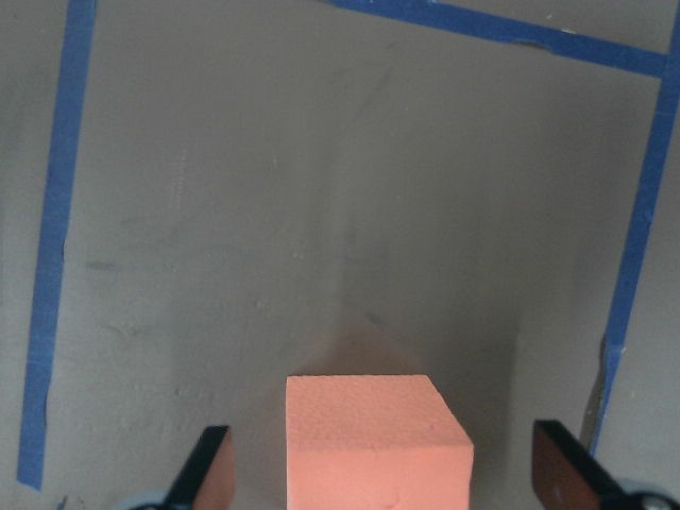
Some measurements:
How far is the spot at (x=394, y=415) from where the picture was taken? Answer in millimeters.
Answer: 172 millimeters
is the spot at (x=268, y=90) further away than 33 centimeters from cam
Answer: no
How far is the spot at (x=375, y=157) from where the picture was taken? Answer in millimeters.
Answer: 197 millimeters
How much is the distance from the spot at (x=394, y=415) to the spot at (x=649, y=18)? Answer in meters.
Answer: 0.188 meters
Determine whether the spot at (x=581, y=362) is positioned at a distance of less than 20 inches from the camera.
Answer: yes
